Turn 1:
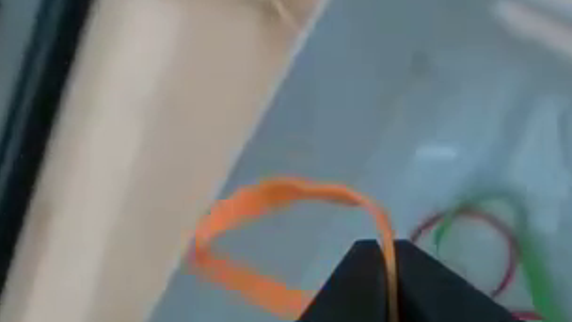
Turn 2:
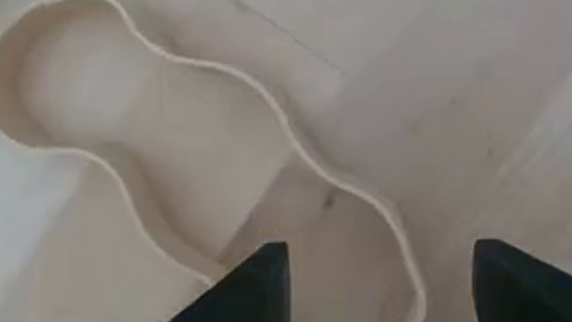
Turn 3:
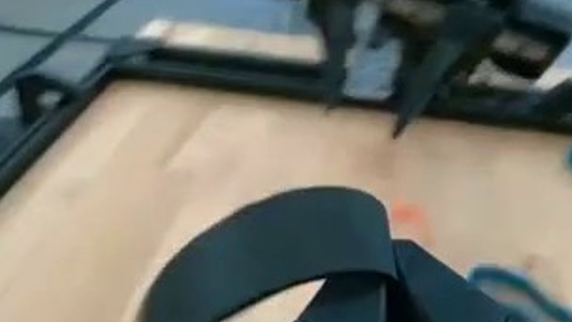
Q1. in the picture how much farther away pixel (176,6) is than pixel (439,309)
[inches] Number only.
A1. 116.8

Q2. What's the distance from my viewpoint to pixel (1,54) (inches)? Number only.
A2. 103.3

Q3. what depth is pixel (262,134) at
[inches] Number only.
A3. 25.5

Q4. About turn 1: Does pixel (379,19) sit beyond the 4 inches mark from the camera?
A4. yes

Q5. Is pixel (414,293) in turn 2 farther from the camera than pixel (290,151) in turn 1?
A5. no

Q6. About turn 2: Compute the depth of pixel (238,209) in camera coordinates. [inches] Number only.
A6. 6.5

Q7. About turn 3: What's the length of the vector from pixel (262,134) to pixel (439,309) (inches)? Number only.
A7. 22.6

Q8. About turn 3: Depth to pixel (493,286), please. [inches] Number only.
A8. 18.4

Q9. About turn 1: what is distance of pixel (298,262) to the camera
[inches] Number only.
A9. 10.1

